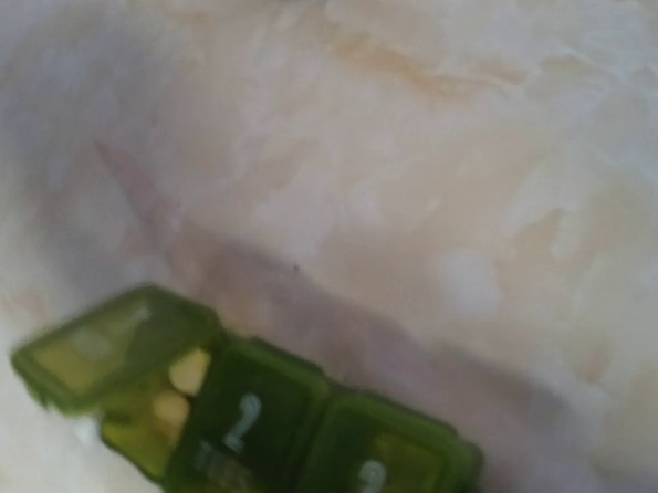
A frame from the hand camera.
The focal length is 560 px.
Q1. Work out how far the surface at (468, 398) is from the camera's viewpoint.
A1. About 11.8cm.

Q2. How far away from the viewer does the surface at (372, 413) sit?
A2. Roughly 10.0cm.

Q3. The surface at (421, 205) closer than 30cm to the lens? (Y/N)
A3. Y

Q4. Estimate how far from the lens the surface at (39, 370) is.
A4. The depth is 10.2cm.

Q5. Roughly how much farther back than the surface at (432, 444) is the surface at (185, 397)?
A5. I'd say 3.1cm.

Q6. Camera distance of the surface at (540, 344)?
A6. Estimated at 11.5cm.

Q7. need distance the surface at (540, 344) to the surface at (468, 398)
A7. About 1.9cm, straight-line.

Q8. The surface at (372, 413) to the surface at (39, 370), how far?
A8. Best guess: 6.5cm.

